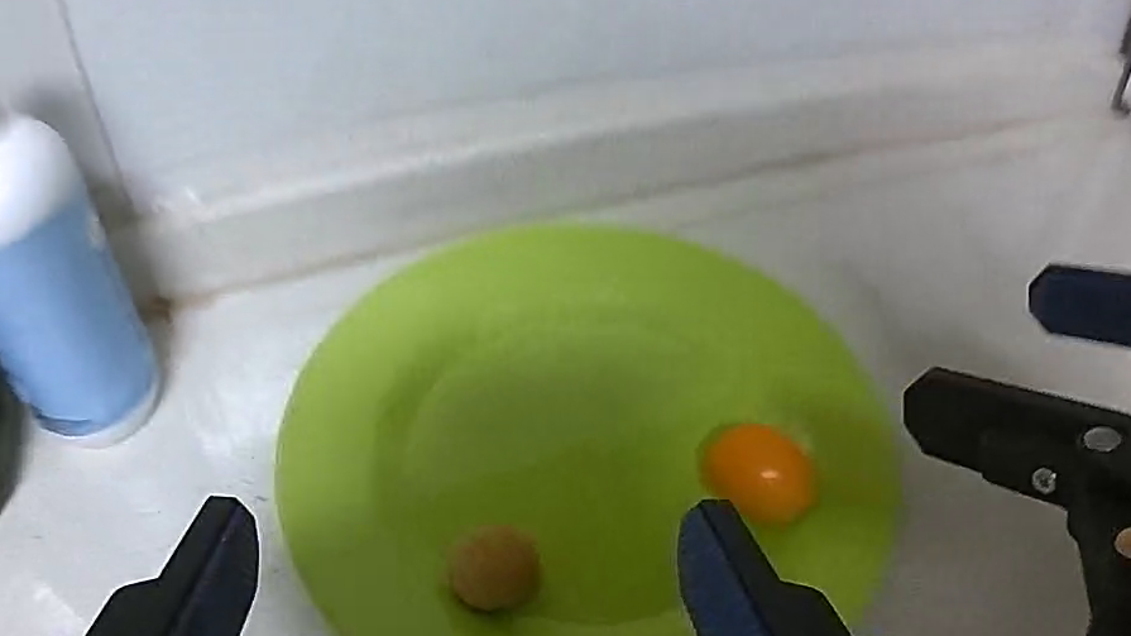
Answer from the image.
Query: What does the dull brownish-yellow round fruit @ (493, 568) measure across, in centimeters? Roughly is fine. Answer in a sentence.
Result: To grasp the dull brownish-yellow round fruit @ (493, 568), the gripper must open about 3 cm.
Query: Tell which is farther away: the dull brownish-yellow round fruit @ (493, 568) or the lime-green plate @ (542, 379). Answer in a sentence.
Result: Comparing the dull brownish-yellow round fruit @ (493, 568) with the lime-green plate @ (542, 379), the object at greater depth is the lime-green plate.
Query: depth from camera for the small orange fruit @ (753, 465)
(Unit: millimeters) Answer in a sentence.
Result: The camera sees the small orange fruit @ (753, 465) at a depth of 237 mm.
